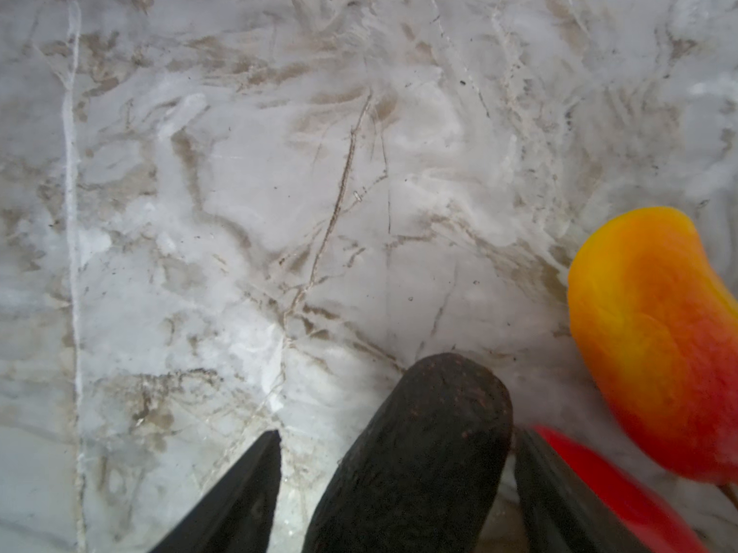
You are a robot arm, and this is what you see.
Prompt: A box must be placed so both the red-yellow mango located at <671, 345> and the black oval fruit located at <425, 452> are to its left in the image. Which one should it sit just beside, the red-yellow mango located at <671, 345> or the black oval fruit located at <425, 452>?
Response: the red-yellow mango

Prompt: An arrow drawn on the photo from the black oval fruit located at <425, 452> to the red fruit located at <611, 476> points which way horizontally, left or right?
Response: right

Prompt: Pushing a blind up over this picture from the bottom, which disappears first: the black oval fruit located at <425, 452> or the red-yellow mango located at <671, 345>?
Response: the black oval fruit

